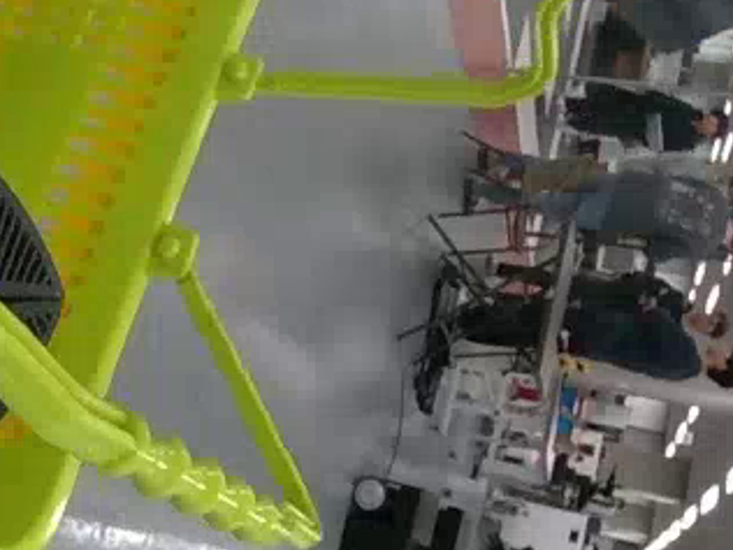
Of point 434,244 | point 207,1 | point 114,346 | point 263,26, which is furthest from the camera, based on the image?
point 434,244

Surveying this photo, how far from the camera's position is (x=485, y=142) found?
5650 millimetres

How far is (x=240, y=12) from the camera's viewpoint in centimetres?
39.1

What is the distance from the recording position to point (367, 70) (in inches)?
138.03

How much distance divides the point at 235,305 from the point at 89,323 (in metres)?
2.380

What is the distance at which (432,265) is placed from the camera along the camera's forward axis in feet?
16.693

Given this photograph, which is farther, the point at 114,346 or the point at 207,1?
the point at 207,1

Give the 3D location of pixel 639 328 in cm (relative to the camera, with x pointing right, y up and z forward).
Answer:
(160.9, -32.0, 548.3)

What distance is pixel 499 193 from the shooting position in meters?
5.453

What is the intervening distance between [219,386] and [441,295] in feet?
9.107

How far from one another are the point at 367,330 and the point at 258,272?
132.4cm

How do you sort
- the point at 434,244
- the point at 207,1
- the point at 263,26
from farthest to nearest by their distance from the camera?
the point at 434,244
the point at 263,26
the point at 207,1

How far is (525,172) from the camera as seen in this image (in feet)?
17.612

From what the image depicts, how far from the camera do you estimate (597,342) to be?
557.5 centimetres

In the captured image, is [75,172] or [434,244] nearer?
[75,172]

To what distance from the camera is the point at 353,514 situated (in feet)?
13.924

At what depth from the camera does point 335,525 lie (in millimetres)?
4079

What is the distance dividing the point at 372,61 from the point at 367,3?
24.5 cm

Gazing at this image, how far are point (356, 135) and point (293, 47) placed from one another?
2.436ft

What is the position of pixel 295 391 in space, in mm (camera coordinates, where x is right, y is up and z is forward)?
(-260, -424, 3317)

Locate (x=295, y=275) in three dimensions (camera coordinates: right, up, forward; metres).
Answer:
(-0.245, -0.001, 3.127)

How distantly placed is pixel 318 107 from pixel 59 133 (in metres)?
2.760
